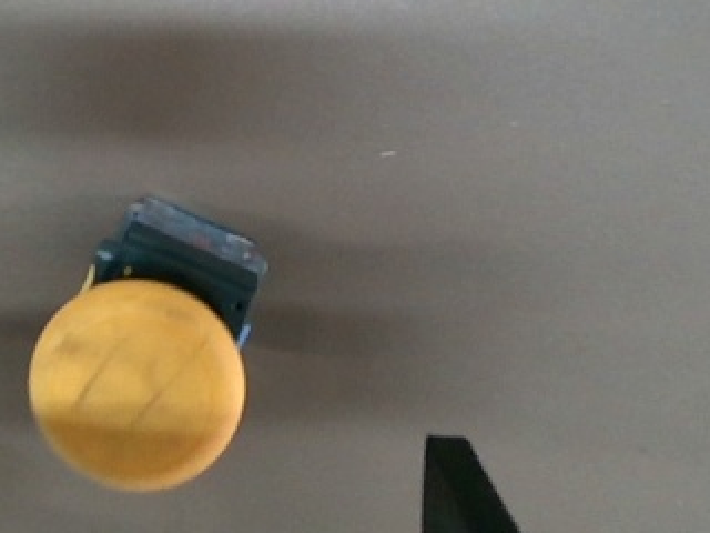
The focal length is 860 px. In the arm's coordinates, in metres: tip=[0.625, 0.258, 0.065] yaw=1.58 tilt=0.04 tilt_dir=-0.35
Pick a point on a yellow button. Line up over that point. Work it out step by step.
Yellow button: at (138, 383)
Spot straight below the gripper: (179, 458)
Gap right in the image ≈ -0.006 m
Gap up in the image ≈ 0.020 m
Image right, in the arm's axes = (cos(yaw), sin(yaw)) = (cos(1.58), sin(1.58)) = (-0.009, 1.000)
Image up, in the arm's axes = (-sin(yaw), cos(yaw)) = (-1.000, -0.009)
Move = gap right × image right + gap up × image up = -0.006 × (-0.009, 1.000) + 0.020 × (-1.000, -0.009) = (-0.020, -0.006) m
Goal = tip + move = (0.625, 0.258) + (-0.020, -0.006) = (0.605, 0.252) m
Distance to move = √((-0.020)² + (-0.006)²) = 0.021 m
Already lined up (within 0.02 m)? 0.021 ≥ 0.02, so no
